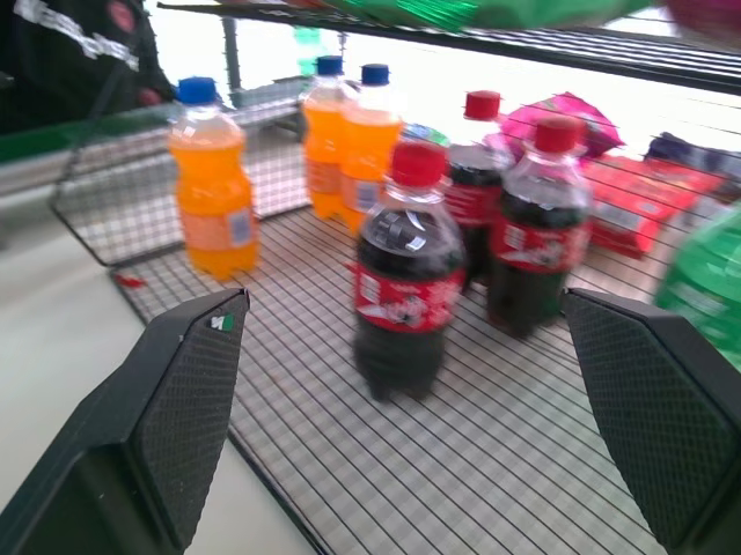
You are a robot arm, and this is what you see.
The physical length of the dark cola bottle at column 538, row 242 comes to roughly 15.9 centimeters.
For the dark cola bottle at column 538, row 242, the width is 6.3 centimeters.
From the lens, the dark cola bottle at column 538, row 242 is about 29.5 centimeters away.
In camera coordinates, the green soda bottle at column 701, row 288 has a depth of 23.5 centimeters.
